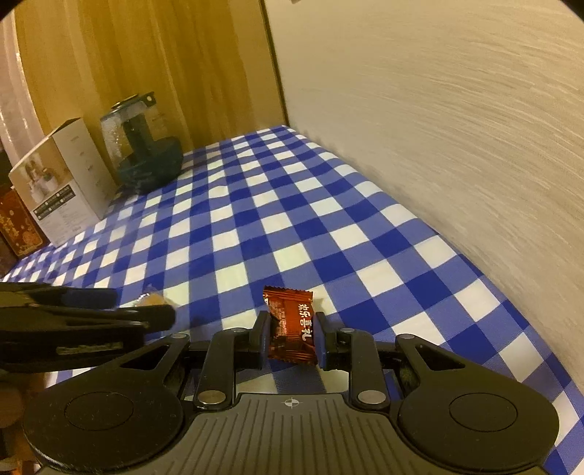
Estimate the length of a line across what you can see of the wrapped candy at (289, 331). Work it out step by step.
True size ≈ 4.0 cm
Edges: (288, 288), (290, 362)
Apparent size = √((290 - 288)² + (362 - 288)²) = 74 px
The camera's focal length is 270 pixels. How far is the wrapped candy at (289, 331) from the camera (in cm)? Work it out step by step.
Distance from the camera = focal length · true size / apparent size = 270 · 4.0 / 74 = 14.6 cm
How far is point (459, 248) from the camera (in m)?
0.20
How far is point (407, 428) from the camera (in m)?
0.04
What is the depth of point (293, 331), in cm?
13.3
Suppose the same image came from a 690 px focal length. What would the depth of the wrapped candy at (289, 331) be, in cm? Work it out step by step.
Distance from the camera = focal length · true size / apparent size = 690 · 4.0 / 74 = 37.3 cm
